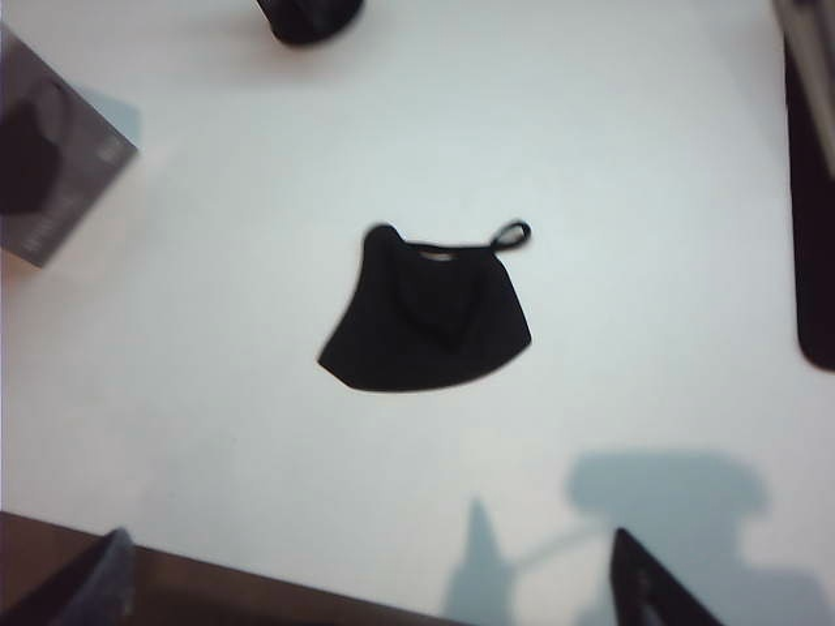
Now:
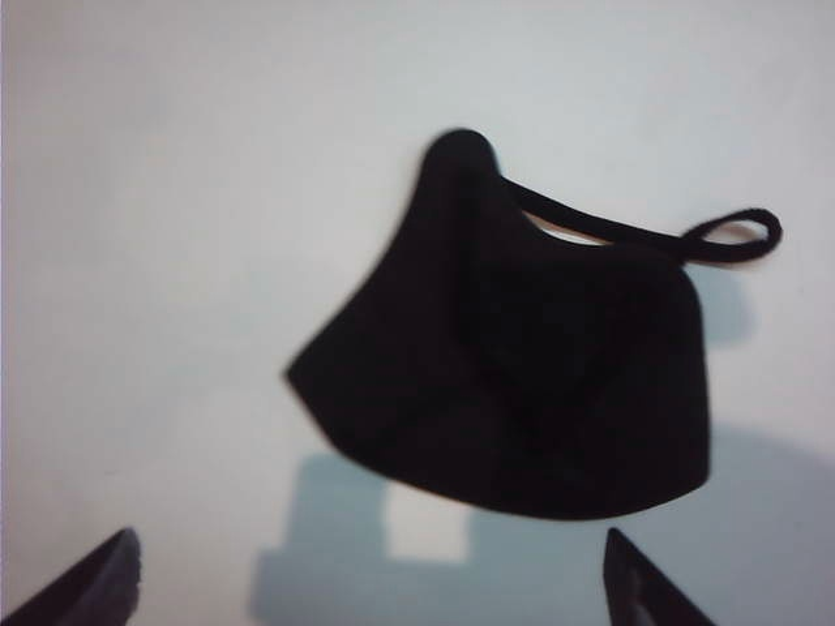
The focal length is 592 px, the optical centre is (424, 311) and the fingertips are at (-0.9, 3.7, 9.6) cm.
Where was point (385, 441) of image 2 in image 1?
[375, 375]
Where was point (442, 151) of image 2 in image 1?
[372, 237]
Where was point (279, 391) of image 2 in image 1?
[318, 371]
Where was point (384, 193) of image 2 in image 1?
[348, 263]
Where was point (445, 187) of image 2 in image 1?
[377, 251]
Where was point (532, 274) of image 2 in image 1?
[427, 278]
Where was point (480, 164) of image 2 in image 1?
[392, 237]
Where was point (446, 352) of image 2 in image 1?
[396, 324]
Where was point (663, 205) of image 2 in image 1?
[477, 232]
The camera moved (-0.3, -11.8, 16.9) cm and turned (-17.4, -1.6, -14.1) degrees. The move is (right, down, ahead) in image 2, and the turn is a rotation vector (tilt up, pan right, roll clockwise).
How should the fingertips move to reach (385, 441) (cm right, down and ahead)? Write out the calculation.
Match in image 1: (375, 375)
Lens distortion: small
Without the rotation = (375, 375) rotated by (17.4, 1.6, 14.1) degrees = (399, 183)
Parallax in y = 183 − 441 = -258 px
Pixels from centre = 183 − 311 = -128 px
Depth = (focal length × move down − pixels from centre × move ahead) / parallax = (592 × (-11.8) − (-128) × 16.9) / (-258) = (-6985.6 − (-2163.2)) / (-258) = -4822.4 / (-258) = 18.7 cm
Right of the camera = (x − centre x) × depth / focal length = (385 − 424) × 18.7 / 592 = -1.2 cm
Down from the camera = (y − centre y) × depth / focal length = (441 − 311) × 18.7 / 592 = 4.1 cm
From the fingertips = (right, down, depth) − fingertips = (-1.2, 4.1, 18.7) − (-0.9, 3.7, 9.6) = (-0.3, 0.4, 9.1) cm
Would closing now pinch that exact spot? no
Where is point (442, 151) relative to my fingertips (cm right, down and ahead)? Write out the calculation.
Match in image 1: (372, 237)
Lens distortion: small
Without the rotation = (372, 237) rotated by (17.4, 1.6, 14.1) degrees = (429, 33)
Parallax in y = 33 − 151 = -118 px
Pixels from centre = 33 − 311 = -278 px
Depth = (focal length × move down − pixels from centre × move ahead) / parallax = (592 × (-11.8) − (-278) × 16.9) / (-118) = (-6985.6 − (-4698.2)) / (-118) = -2287.4 / (-118) = 19.4 cm
Right of the camera = (x − centre x) × depth / focal length = (442 − 424) × 19.4 / 592 = 0.6 cm
Down from the camera = (y − centre y) × depth / focal length = (151 − 311) × 19.4 / 592 = -5.2 cm
From the fingertips = (right, down, depth) − fingertips = (0.6, -5.2, 19.4) − (-0.9, 3.7, 9.6) = (1.5, -8.9, 9.8) cm
Would closing now pinch that exact spot? no
